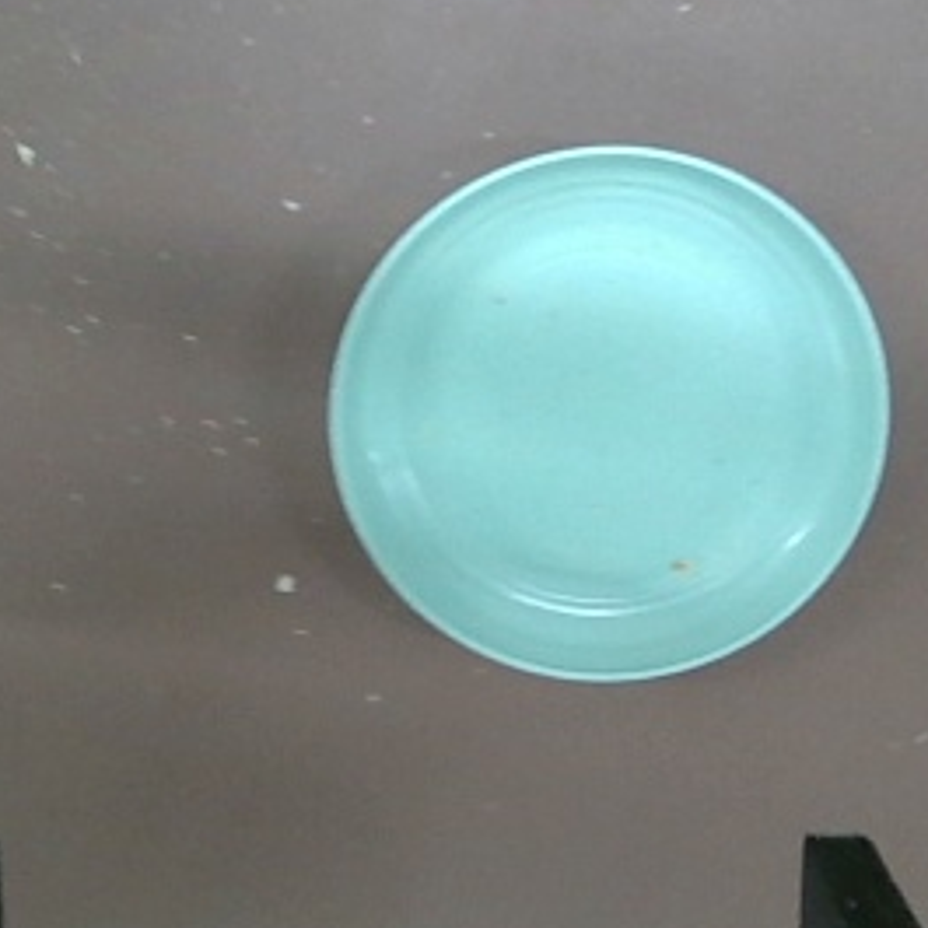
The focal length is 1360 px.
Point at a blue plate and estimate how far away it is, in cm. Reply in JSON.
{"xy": [614, 404], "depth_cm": 50.4}
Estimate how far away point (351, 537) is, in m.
0.522
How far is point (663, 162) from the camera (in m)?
0.473
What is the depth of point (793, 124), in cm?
48.6
